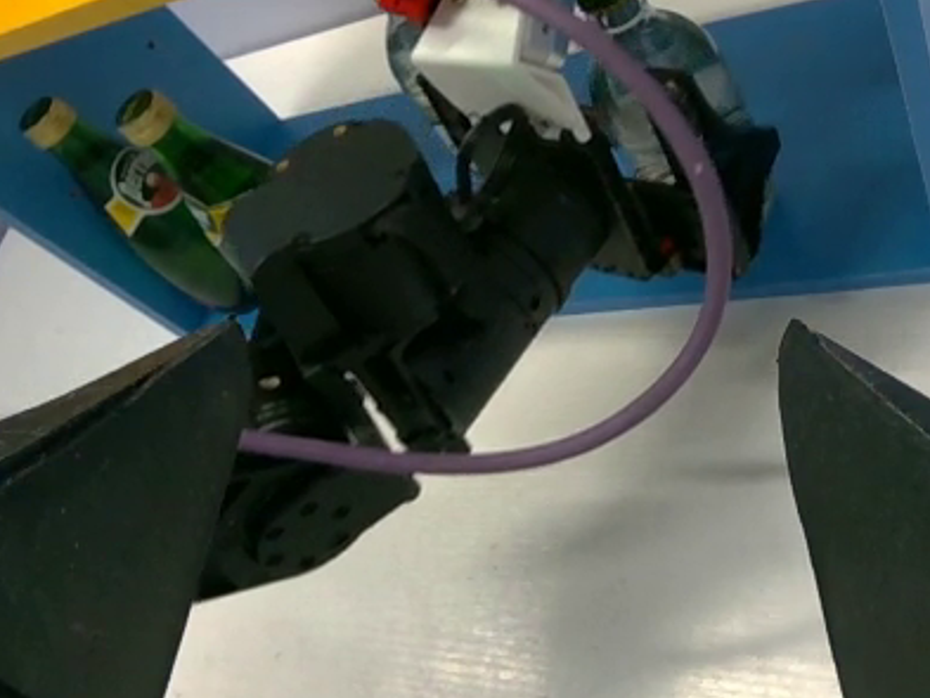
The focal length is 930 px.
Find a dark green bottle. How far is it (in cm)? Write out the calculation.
Location: (121, 178)
Opposite edges: (46, 97), (242, 306)
Size in pixels = sqrt((242 - 46)^2 + (306 - 97)^2) = 287 px
Real size: about 18.3 cm
Distance from the camera = focal length * real size / size in pixels = 930 * 18.3 / 287 = 59.3 cm
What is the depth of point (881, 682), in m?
0.10
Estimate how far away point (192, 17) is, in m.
0.85
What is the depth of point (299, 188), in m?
0.29
